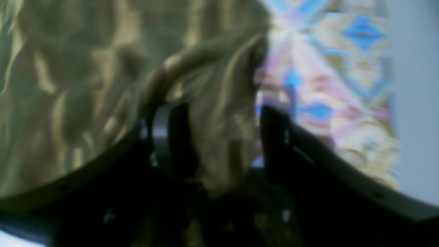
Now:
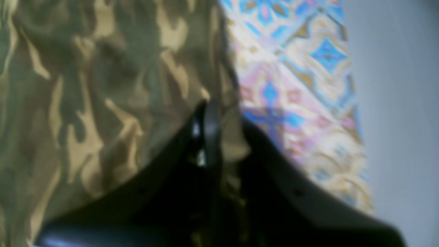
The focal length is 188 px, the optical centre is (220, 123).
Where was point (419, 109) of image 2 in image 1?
out of view
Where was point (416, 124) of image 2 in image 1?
out of view
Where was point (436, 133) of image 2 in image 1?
out of view
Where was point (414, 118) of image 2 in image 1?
out of view
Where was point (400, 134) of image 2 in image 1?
out of view
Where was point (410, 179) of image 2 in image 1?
out of view
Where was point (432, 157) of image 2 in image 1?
out of view
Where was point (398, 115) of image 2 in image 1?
out of view
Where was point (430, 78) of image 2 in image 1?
out of view
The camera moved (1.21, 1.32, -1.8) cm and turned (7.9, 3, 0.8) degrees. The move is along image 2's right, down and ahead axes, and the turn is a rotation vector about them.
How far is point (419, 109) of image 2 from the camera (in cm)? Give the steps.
In image 1: out of view, so can't triangulate
Depth ~ 19.2 cm
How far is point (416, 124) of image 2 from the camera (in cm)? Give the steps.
In image 1: out of view, so can't triangulate
Depth ~ 18.6 cm
